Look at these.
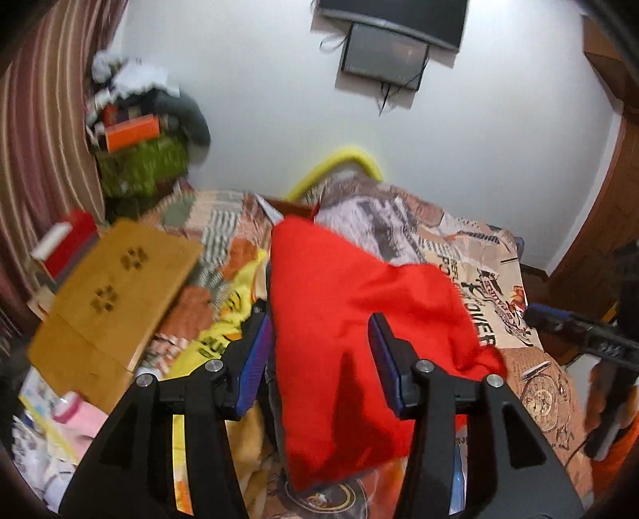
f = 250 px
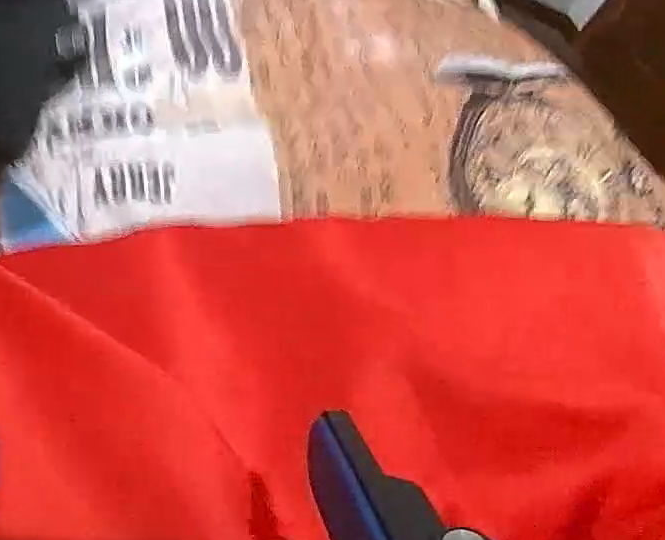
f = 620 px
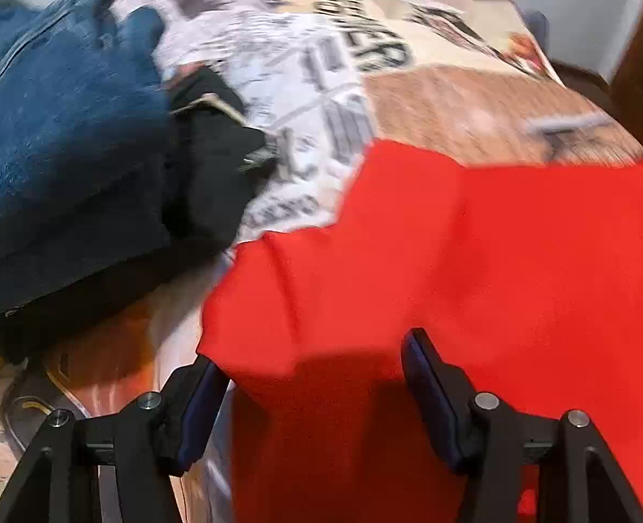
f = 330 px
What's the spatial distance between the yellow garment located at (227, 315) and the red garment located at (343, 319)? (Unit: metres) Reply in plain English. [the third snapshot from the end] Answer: Close to 0.339 m.
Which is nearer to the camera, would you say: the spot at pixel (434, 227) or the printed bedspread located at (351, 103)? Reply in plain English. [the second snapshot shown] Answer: Should be the spot at pixel (434, 227).
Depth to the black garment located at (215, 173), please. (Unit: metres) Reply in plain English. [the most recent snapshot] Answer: The black garment located at (215, 173) sits about 0.180 m away.
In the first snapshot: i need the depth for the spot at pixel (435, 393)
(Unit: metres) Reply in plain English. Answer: Roughly 0.060 m from the viewpoint.
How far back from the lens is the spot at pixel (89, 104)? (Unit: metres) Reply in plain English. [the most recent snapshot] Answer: The camera is 0.067 m from the spot at pixel (89, 104).
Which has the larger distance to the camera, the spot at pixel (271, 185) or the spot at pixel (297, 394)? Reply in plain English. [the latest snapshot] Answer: The spot at pixel (271, 185) sits farther back.
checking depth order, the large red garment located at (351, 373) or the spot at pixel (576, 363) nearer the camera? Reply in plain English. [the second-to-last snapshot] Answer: It looks like the large red garment located at (351, 373) is nearer.
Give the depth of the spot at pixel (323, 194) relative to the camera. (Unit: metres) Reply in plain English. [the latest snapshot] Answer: That's 0.182 m.
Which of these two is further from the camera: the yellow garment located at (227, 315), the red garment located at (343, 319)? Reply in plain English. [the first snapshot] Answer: The yellow garment, I'd say.
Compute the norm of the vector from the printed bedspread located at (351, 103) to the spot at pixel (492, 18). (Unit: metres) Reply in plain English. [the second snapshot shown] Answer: Estimated: 0.151 m.
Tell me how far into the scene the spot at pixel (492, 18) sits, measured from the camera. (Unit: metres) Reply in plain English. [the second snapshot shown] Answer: Roughly 0.351 m from the viewpoint.
